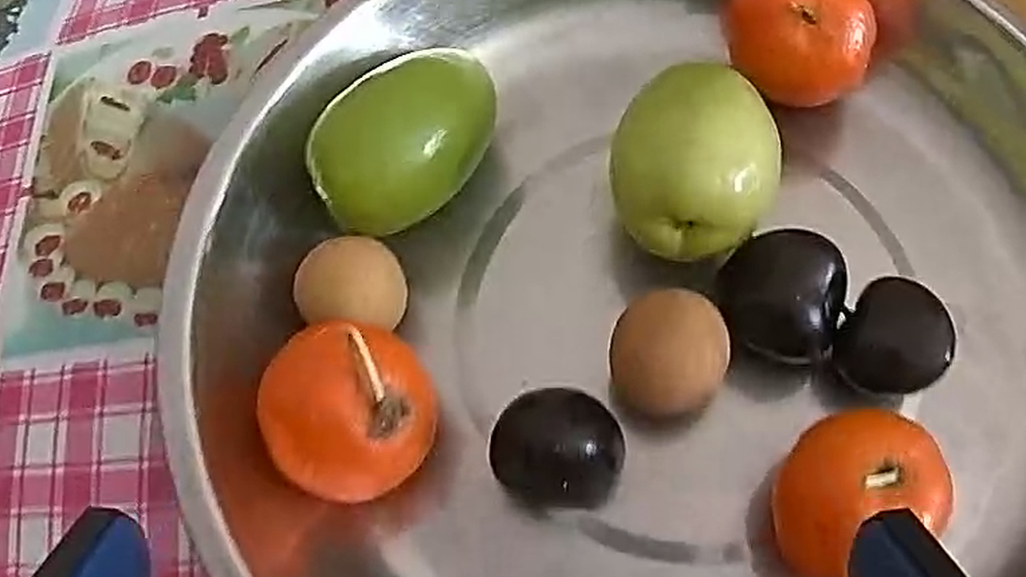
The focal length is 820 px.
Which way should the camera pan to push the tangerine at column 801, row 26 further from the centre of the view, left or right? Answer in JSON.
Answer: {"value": "left"}
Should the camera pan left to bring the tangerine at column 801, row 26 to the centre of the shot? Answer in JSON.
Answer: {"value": "no"}
